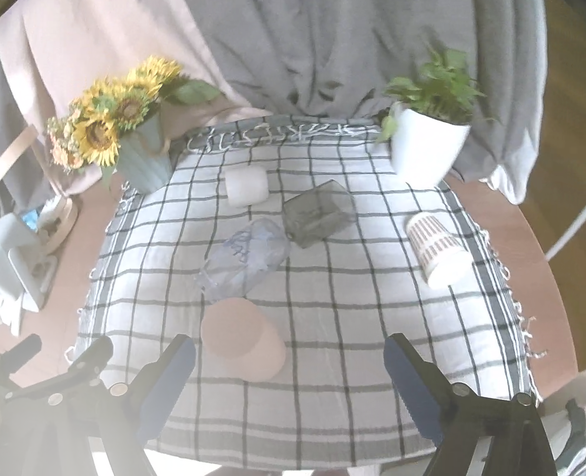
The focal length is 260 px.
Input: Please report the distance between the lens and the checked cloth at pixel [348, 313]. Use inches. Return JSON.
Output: {"result_in": 12.1}
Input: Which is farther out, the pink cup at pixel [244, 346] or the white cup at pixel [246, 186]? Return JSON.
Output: {"result": "white cup"}
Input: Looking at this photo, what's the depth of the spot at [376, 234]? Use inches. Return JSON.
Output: {"result_in": 14.9}
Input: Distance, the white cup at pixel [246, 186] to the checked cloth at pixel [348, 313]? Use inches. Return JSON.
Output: {"result_in": 9.4}
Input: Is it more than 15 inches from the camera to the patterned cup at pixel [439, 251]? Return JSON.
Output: {"result": false}
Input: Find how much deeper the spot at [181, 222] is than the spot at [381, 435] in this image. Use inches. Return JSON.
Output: {"result_in": 8.5}
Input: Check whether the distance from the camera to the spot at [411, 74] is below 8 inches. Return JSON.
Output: {"result": false}
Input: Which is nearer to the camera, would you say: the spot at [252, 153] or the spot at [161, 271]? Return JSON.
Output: {"result": "spot at [161, 271]"}
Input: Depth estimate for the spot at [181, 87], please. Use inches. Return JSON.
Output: {"result_in": 15.9}
